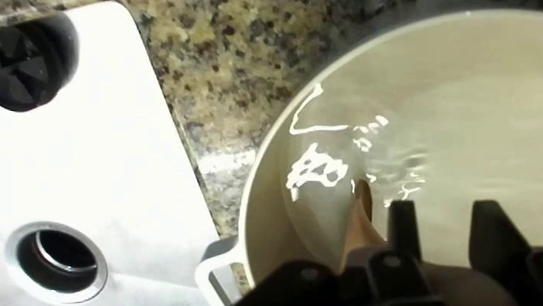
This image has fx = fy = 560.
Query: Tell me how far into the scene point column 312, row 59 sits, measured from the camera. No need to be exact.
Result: 36 cm.
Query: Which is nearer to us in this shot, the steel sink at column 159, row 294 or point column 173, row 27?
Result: Point column 173, row 27.
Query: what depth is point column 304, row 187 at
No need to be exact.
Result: 38 cm.
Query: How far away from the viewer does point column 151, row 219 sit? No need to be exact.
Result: 62 cm.
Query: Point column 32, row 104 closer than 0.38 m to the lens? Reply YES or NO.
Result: NO.
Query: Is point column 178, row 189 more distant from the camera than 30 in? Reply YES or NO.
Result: NO.
